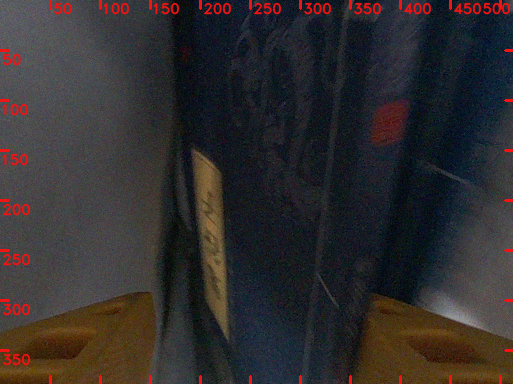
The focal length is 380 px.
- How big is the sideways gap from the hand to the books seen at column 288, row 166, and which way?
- Right: 0.3 in.
